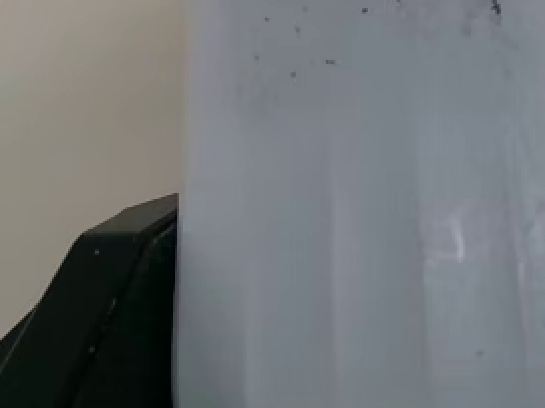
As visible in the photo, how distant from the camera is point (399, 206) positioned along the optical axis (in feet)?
0.225

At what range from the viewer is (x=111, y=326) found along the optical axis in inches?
2.74

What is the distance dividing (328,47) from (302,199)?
0.052ft

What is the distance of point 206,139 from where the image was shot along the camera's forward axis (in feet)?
0.261

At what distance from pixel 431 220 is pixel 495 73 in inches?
0.59

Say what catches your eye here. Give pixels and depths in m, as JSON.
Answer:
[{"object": "white ribbed plastic soap case", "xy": [507, 268], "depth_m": 0.064}]

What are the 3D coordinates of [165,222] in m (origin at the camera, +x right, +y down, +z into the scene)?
(-0.011, 0.002, 0.085)

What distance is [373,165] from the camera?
0.071m

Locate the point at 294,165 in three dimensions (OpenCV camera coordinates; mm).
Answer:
(2, -4, 74)

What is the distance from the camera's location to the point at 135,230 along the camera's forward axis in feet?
0.268

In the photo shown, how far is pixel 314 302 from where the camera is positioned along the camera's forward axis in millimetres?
68

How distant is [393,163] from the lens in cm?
7.0

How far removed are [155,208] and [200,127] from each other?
1.5 centimetres

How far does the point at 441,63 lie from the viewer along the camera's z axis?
7.2 centimetres
